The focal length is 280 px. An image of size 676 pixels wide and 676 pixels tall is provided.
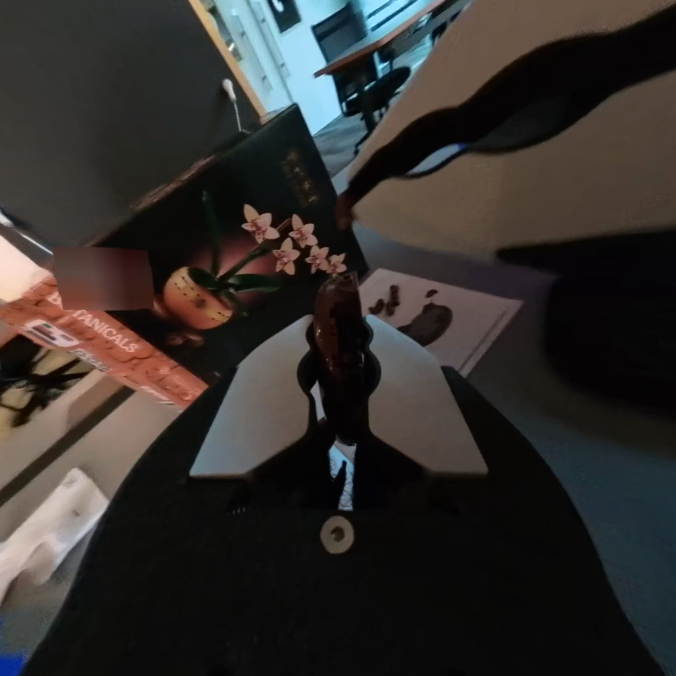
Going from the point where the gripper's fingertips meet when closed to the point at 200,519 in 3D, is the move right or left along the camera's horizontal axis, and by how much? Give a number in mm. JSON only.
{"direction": "left", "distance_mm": 27}

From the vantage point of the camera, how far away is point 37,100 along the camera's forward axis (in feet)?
0.830

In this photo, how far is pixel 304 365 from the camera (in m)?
0.097

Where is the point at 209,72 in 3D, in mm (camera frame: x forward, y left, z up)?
(307, 139, 288)

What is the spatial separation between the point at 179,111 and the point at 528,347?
409 mm

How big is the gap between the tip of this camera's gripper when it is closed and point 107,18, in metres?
0.377

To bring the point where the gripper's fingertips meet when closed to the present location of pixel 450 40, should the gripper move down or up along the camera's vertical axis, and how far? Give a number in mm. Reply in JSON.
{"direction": "up", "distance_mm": 63}

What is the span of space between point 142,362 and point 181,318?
5.1 centimetres

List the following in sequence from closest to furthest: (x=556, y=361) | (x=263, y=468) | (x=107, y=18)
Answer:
(x=263, y=468) → (x=556, y=361) → (x=107, y=18)

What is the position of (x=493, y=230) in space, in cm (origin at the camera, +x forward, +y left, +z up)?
(6.7, -3.7, 2.5)

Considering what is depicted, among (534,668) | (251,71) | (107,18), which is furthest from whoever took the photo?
(251,71)

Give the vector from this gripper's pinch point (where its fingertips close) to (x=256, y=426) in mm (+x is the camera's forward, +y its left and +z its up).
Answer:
(-70, 22, -32)

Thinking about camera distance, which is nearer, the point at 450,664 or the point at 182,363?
the point at 450,664

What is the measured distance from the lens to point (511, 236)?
0.212 ft

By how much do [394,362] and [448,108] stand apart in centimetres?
7.1

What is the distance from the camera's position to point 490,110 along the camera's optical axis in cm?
7.1

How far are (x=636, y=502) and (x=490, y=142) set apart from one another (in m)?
0.187

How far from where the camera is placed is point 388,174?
9.1 centimetres

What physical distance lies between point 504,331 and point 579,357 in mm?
57

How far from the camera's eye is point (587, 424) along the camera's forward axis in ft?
0.566

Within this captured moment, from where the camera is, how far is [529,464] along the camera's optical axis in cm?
6.4

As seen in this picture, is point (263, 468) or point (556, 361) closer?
point (263, 468)

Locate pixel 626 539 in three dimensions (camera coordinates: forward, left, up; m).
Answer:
(0.137, -0.140, -0.098)

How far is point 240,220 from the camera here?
0.256 metres

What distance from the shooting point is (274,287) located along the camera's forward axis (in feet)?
0.986

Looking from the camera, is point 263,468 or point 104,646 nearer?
point 104,646
